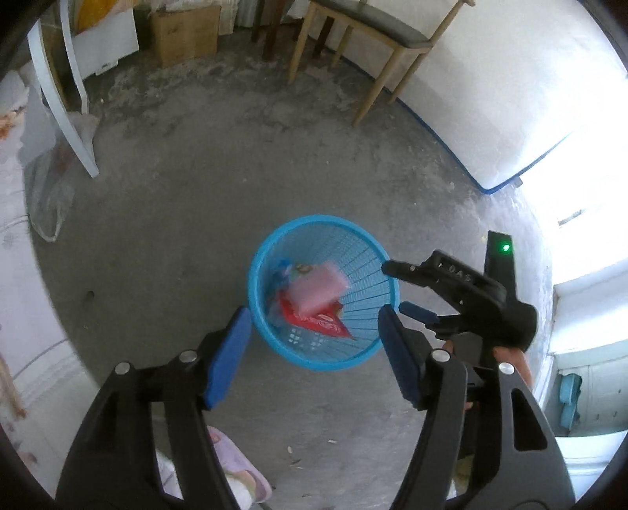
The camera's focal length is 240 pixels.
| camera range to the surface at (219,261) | 553mm |
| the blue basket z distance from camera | 331mm |
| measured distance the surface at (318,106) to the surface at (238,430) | 1085mm |
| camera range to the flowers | not in the image |
